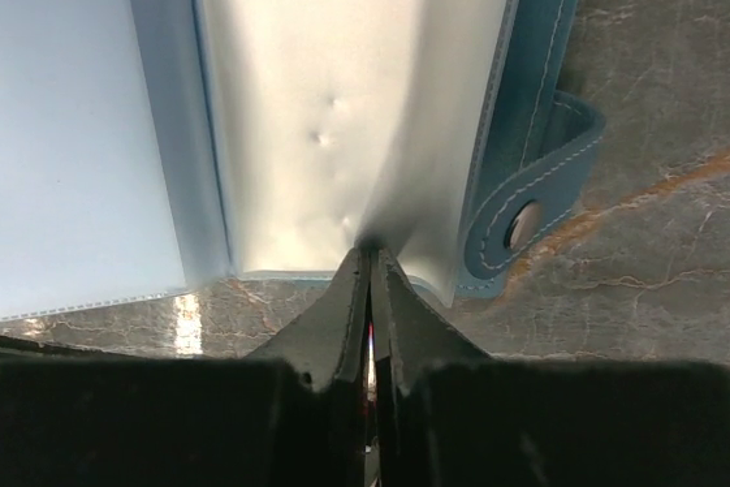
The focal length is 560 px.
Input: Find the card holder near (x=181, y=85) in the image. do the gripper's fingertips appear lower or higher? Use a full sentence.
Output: The gripper's fingertips are lower in the image.
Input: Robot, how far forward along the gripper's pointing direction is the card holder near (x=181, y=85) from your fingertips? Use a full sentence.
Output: For the fingertips to be even with the card holder near (x=181, y=85), the arm must advance 1.3 cm.
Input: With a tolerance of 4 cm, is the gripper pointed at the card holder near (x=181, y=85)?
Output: nope
